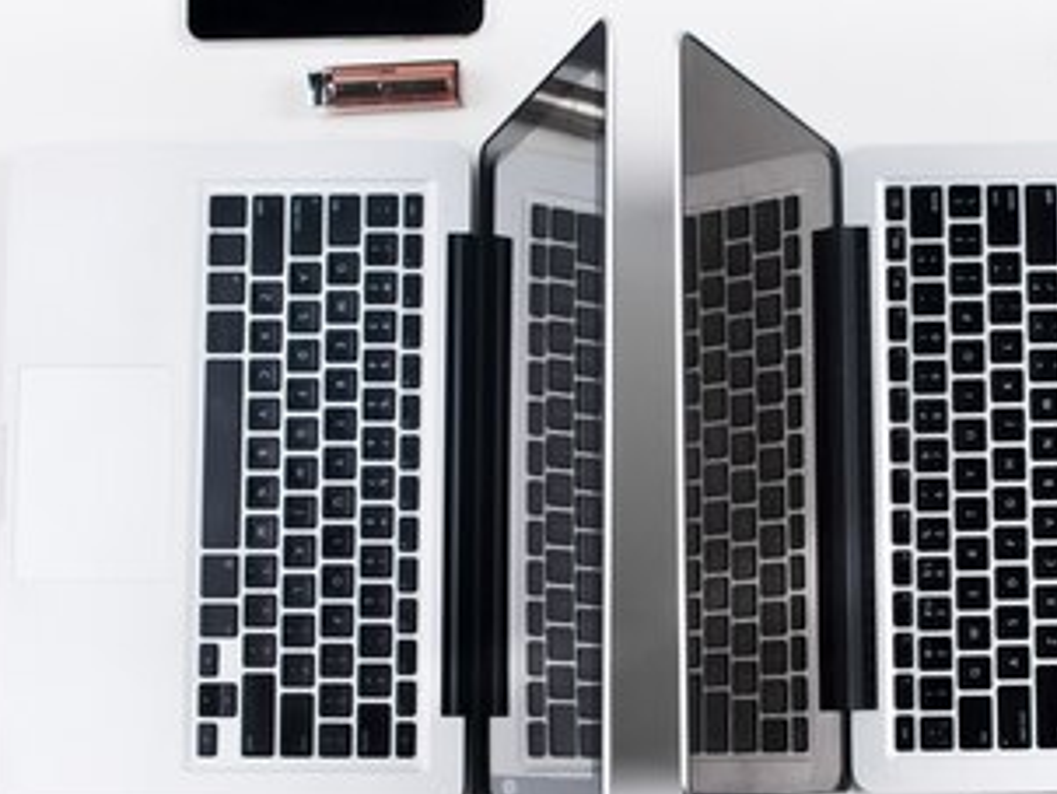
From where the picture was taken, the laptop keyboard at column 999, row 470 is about 1154 mm away.
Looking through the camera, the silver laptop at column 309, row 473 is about 1154 mm away.
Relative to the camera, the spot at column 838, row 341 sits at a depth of 1134 mm.
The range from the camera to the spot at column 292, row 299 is 1161 mm.
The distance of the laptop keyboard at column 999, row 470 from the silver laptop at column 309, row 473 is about 332 mm.
